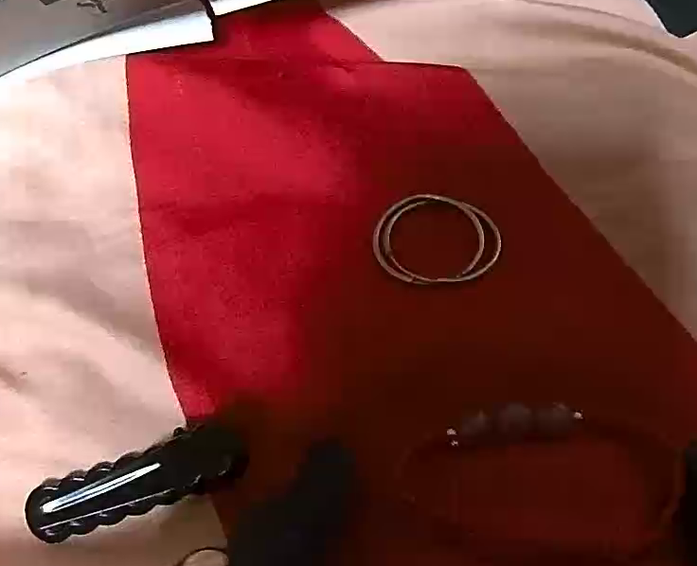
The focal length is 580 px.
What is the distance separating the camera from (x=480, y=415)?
4.56 inches

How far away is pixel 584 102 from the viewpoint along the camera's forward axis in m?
0.161

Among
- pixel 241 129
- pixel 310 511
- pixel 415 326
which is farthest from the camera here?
pixel 241 129

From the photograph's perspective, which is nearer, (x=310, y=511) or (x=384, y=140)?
(x=310, y=511)

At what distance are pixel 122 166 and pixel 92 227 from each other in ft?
0.060

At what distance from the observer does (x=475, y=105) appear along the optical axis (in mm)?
166

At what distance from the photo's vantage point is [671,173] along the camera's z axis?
0.471 feet

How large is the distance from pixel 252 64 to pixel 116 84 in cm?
4.2

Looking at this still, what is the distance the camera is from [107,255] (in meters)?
0.140

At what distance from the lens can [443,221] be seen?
149mm

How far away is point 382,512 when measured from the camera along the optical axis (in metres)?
0.108

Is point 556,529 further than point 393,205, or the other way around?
point 393,205

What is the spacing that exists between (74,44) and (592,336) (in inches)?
6.46

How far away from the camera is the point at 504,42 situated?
0.574ft

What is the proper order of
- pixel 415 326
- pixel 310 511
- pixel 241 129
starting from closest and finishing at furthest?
pixel 310 511 < pixel 415 326 < pixel 241 129

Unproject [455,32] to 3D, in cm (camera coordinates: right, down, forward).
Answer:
(3.2, -8.4, 17.9)

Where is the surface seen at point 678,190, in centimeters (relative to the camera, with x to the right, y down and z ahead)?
(9.0, -2.7, 14.0)

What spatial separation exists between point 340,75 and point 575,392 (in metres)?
0.116

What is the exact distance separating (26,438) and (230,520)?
0.177 ft

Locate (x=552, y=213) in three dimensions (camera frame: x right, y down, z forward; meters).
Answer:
(0.054, -0.019, 0.148)

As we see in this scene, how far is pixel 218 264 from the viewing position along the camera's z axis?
0.142 meters

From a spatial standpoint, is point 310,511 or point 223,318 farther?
point 223,318
